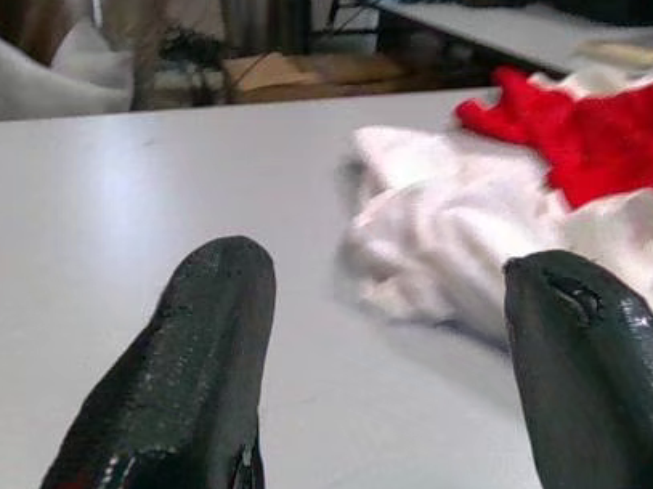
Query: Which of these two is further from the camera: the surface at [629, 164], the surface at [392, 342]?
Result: The surface at [629, 164]
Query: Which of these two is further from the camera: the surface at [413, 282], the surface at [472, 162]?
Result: The surface at [472, 162]
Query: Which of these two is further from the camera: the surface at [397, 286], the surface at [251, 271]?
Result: The surface at [397, 286]
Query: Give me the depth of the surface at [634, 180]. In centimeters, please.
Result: 50.0 centimeters
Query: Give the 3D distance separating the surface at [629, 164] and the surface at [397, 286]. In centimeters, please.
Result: 27.2 centimeters
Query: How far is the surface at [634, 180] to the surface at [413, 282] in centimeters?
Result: 23.8 centimeters
